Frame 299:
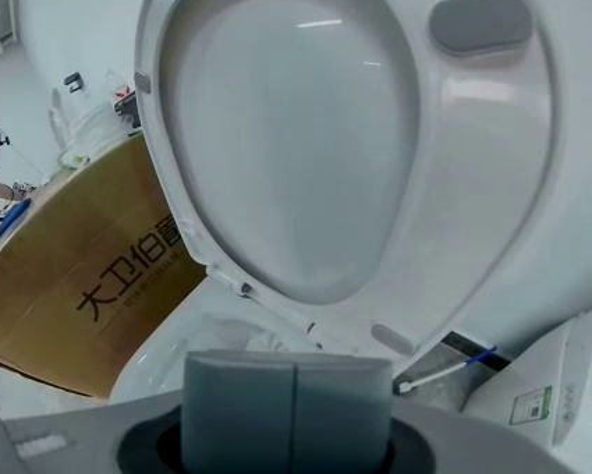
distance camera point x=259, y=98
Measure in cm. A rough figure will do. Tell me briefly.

About 14 centimeters.

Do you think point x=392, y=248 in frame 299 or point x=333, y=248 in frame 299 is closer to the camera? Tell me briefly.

It's point x=392, y=248 in frame 299.

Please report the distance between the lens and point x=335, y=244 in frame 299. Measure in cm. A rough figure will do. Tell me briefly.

The camera is 17 centimeters from point x=335, y=244 in frame 299.

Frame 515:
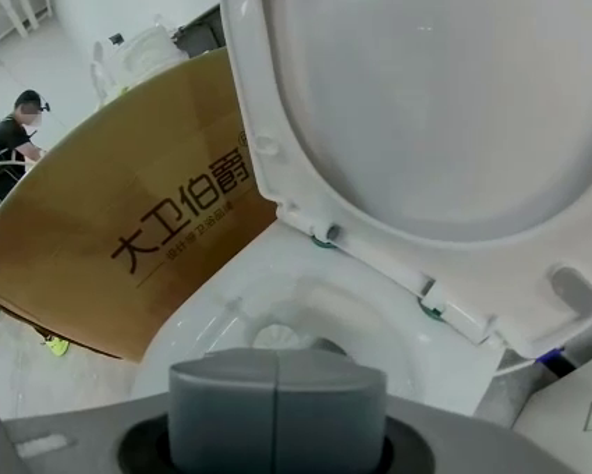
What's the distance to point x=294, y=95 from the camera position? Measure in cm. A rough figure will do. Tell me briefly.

Estimated at 19 centimeters.

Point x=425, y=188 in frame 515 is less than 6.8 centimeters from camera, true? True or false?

false

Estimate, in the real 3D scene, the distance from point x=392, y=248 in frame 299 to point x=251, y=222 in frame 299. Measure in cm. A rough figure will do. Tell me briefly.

15 centimeters

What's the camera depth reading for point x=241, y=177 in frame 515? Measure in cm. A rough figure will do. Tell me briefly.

48 centimeters from the camera.

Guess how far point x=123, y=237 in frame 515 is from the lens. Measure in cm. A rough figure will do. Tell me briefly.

Estimated at 33 centimeters.

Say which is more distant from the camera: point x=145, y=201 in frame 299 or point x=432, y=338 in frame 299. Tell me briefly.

My answer is point x=145, y=201 in frame 299.

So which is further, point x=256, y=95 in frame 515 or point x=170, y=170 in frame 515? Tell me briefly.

Point x=170, y=170 in frame 515 is more distant.

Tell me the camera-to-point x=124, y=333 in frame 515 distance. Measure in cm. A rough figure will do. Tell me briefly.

Roughly 38 centimeters from the viewpoint.

